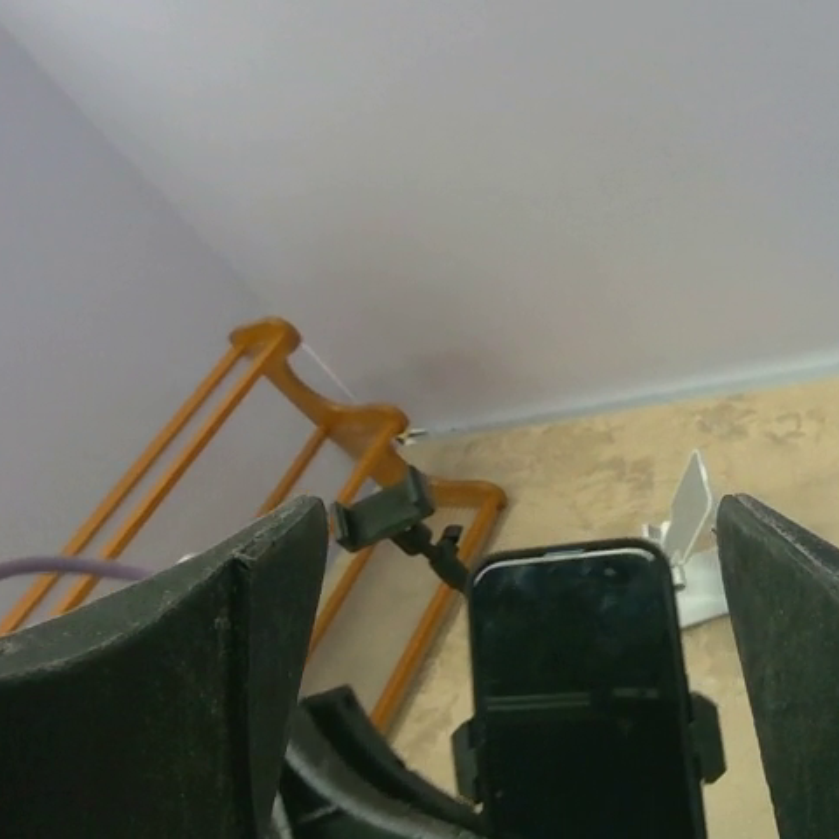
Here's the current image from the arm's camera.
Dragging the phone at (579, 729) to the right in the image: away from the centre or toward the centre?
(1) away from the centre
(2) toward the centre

(1)

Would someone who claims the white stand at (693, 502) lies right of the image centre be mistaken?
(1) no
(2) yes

(1)

